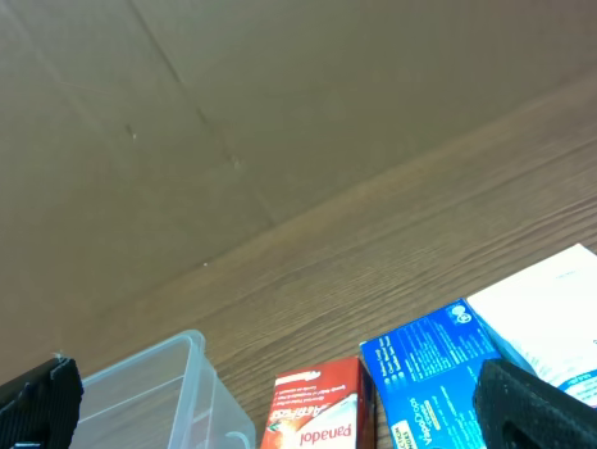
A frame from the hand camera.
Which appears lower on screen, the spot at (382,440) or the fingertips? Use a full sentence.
In the photo, the spot at (382,440) appears lower than the fingertips.
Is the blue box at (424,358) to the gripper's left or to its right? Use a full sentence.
Relative to my fingers, the blue box at (424,358) is on my right.
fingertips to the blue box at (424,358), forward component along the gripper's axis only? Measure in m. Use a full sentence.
The forward offset of the blue box at (424,358) from the gripper's fingertips along the gripper's axis is 0.143 m.
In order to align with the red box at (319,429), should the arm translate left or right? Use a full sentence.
With the gripper as reference, the red box at (319,429) sits to the right.
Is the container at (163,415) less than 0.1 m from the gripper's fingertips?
No
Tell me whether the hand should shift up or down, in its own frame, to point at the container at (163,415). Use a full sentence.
In gripper coordinates, pointing straight at the container at (163,415) requires the gripper to move down.
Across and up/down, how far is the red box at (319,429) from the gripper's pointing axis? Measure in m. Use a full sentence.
The in-plane displacement from the gripper axis to the red box at (319,429) amounts to 0.030 m right and 0.159 m down.
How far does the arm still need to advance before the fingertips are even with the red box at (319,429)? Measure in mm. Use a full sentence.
Only counting the approach direction, the red box at (319,429) is forward of the fingertip plane by 120 mm.
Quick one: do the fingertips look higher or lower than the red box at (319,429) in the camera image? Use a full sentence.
The fingertips are higher in the camera image.
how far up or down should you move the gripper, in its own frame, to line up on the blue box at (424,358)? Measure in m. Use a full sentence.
In the end effector's frame, the vertical correction needed to align with the blue box at (424,358) is 0.120 m down.
